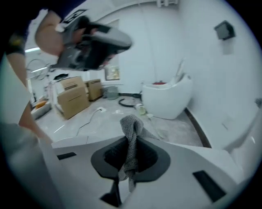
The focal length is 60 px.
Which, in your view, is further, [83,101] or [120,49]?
[83,101]

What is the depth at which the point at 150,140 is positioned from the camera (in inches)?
3.26

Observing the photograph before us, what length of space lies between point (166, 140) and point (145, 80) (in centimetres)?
145.2

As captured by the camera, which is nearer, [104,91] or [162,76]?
[162,76]

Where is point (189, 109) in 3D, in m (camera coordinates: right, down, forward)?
(0.988, 0.071, 0.865)

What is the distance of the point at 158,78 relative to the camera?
143.7cm

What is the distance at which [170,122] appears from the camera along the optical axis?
30.96 inches

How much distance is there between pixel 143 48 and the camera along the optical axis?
1274 millimetres

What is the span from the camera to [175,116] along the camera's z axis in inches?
30.45

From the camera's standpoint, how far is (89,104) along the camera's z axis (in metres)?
1.387

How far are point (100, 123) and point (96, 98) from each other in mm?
1204

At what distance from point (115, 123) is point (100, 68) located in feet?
2.587

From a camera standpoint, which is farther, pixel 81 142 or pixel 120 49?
pixel 81 142

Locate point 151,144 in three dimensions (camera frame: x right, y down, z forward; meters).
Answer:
(0.025, 0.051, 0.072)

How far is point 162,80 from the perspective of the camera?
1409mm

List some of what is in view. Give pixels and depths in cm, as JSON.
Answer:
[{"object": "cloth", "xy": [131, 149], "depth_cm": 8.8}]

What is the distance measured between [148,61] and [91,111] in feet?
5.796

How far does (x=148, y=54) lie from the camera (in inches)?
51.33
